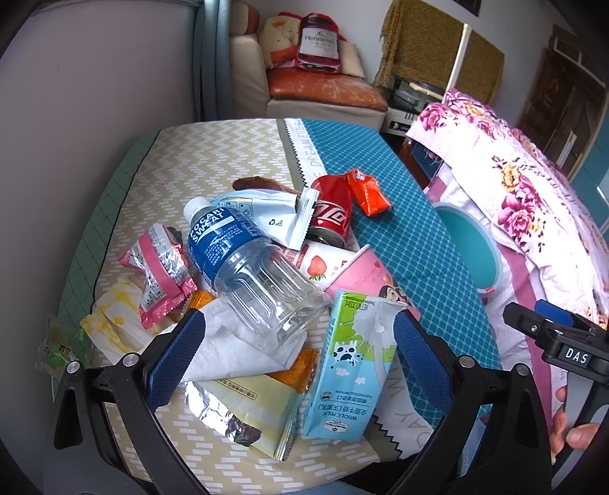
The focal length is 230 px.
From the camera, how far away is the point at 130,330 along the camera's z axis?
18.2cm

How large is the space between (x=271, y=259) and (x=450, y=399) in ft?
0.467

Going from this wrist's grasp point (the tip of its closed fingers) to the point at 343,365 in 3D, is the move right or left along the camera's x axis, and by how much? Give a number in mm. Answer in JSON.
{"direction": "right", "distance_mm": 32}

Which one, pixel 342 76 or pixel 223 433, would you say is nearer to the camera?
pixel 223 433

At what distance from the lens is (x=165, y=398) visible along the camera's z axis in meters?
0.060

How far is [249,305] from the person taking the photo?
15.5 centimetres

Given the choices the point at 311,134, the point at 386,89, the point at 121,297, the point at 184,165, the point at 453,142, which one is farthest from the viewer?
the point at 386,89

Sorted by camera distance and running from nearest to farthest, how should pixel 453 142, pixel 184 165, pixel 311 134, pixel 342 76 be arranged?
1. pixel 184 165
2. pixel 311 134
3. pixel 453 142
4. pixel 342 76

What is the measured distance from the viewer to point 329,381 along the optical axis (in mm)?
145

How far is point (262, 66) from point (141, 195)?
0.928 m

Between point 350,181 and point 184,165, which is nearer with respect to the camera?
point 350,181

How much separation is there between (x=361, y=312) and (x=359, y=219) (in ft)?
0.646

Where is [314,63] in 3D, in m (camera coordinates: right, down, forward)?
(0.100, -1.067, 1.048)

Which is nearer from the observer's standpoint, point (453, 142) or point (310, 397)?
point (310, 397)

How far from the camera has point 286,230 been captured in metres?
0.215

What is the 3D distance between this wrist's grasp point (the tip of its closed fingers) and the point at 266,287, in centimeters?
3.5

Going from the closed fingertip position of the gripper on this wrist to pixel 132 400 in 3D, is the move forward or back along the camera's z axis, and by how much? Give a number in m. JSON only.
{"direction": "back", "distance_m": 0.087}

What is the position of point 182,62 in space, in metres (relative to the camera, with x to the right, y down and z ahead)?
(-0.486, -0.778, 0.661)

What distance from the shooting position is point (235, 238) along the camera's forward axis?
170mm

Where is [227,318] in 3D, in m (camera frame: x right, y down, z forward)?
(-0.058, 0.058, 0.180)

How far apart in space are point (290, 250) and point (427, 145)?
79.9 cm

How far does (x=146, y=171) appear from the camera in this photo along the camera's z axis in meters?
0.343

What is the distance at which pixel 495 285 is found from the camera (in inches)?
13.51

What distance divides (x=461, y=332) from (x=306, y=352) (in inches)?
8.06

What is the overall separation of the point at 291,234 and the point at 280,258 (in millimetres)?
45

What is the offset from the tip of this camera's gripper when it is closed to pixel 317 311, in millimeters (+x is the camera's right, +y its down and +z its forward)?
(14, 11, 32)

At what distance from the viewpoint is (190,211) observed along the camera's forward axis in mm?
202
